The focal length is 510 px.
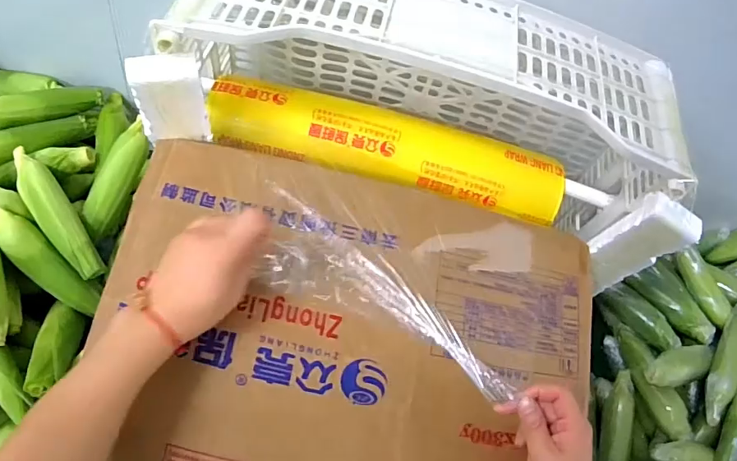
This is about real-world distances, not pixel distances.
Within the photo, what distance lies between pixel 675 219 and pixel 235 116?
46.6cm

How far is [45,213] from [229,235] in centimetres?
37.8

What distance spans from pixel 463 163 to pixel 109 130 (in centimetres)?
51.7

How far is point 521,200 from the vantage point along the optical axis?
1.830 feet

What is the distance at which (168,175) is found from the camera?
0.480 metres

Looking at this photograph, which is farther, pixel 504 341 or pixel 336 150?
pixel 336 150

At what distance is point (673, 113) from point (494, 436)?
372 millimetres

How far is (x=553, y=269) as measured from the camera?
1.728 feet

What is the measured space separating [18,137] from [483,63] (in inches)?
25.62

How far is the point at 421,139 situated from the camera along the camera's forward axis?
1.804 feet

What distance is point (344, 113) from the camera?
0.543m

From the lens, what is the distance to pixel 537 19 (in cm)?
47.9

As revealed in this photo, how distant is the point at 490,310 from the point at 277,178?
9.74 inches

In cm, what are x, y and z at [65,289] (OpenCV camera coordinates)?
(-39.4, 7.6, 57.7)

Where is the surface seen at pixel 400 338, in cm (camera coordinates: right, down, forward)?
(2.9, 9.7, 45.3)

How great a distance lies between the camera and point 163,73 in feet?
1.336

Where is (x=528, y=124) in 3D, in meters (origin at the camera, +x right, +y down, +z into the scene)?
(0.199, -0.131, 0.596)

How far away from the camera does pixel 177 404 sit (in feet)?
1.253

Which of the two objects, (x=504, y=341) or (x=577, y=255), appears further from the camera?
(x=577, y=255)

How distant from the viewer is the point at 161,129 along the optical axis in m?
0.476
